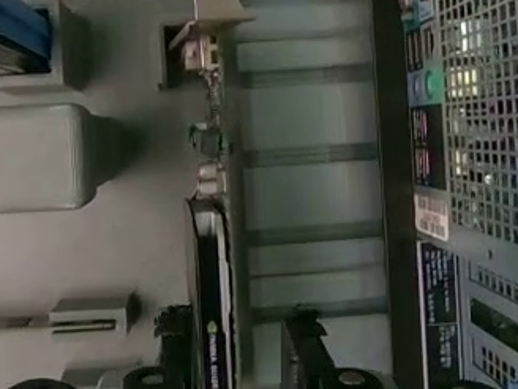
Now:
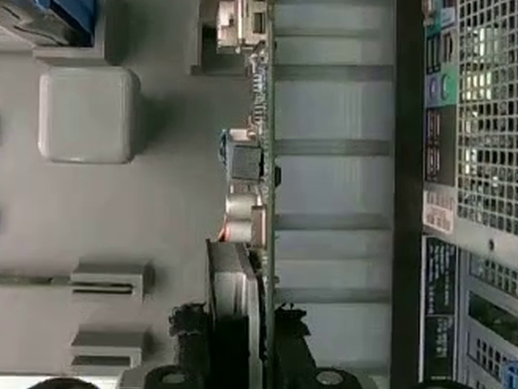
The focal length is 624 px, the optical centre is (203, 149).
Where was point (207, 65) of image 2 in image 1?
[174, 82]
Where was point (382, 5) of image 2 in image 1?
[357, 1]
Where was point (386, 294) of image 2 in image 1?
[382, 304]
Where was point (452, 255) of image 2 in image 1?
[450, 260]
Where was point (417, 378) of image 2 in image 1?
[423, 388]
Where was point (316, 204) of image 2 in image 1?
[304, 216]
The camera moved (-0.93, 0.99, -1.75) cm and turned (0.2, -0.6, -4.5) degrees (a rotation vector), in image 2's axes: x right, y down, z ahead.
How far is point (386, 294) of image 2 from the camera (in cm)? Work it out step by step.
Match in image 1: (382, 304)
Lens distortion: small
With the camera's turn undone = (382, 304) rotated by (-0.2, 0.6, 4.5) degrees = (376, 321)
Shift in y = 321 - 294 = 27 px
Pixels from centre = 321 - 149 = 172 px
Depth = (focal length * move down - pixels from centre * move ahead) / shift = (624 * 0.99 - 172 * (-1.75)) / 27 = (617.76 - (-301)) / 27 = 918.76 / 27 = 34.0 cm
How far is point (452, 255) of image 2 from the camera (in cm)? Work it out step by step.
Match in image 1: (450, 260)
Lens distortion: small
With the camera's turn undone = (450, 260) rotated by (-0.2, 0.6, 4.5) degrees = (448, 282)
Shift in y = 282 - 255 = 27 px
Pixels from centre = 282 - 149 = 133 px
Depth = (focal length * move down - pixels from centre * move ahead) / shift = (624 * 0.99 - 133 * (-1.75)) / 27 = (617.76 - (-232.75)) / 27 = 850.51 / 27 = 31.5 cm
